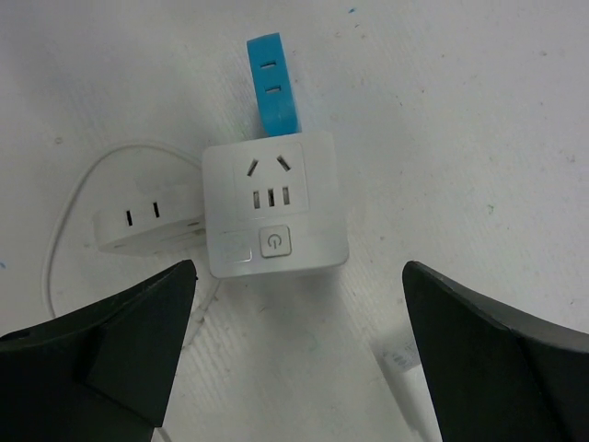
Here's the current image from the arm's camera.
### Which side of the photo, bottom or top, should a crop start from so that the white adapter disappears before the blue plug?
Bottom

### To keep clear of the white adapter, which way should the gripper head, right or left, from the camera's view?
Right

### Which word wrongly describes where the white adapter is relative to the white socket cube at x=273, y=204, left or right?
Right

